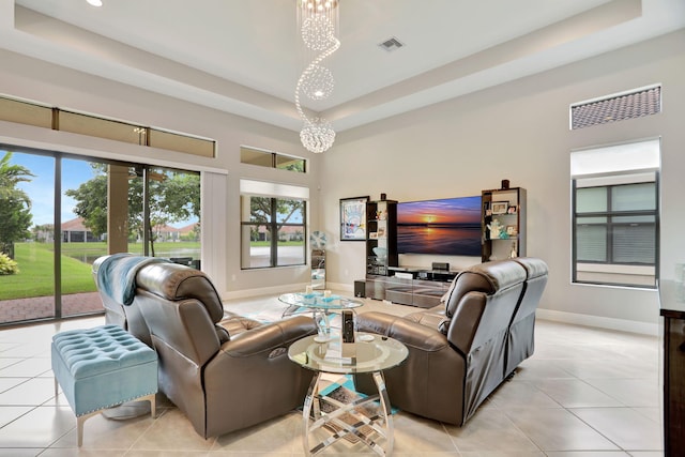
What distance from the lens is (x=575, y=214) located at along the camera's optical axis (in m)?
4.69

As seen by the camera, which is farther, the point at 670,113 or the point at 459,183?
the point at 459,183

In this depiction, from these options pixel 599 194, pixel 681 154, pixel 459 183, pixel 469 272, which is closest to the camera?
pixel 469 272

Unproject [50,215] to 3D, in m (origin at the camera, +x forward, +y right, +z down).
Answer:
(4.76, -4.22, -0.19)

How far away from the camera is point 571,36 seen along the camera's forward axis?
4145 mm

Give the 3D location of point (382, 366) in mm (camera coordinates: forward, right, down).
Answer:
(1798, 219, 754)

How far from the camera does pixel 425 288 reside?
18.5ft

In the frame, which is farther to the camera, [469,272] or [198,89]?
[198,89]

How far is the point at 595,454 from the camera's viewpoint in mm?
1924

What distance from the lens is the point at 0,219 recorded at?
4.45 meters

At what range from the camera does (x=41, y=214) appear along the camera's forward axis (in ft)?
15.4

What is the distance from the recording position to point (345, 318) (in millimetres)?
2043

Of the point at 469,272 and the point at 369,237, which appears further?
the point at 369,237

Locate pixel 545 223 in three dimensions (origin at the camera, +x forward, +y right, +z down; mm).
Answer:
(4852, 2989, -79)

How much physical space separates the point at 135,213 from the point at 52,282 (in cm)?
145

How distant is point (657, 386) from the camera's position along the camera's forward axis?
274 cm

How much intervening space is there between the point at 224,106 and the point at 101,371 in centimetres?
521

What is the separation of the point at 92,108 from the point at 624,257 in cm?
800

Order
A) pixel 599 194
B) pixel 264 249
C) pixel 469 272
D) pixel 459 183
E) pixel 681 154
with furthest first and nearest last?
1. pixel 264 249
2. pixel 459 183
3. pixel 599 194
4. pixel 681 154
5. pixel 469 272

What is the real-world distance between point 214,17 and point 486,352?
4.68 meters

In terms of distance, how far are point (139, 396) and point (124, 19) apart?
14.4 ft

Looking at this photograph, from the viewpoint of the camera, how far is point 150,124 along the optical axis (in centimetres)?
538

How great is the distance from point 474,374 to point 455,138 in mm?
4582
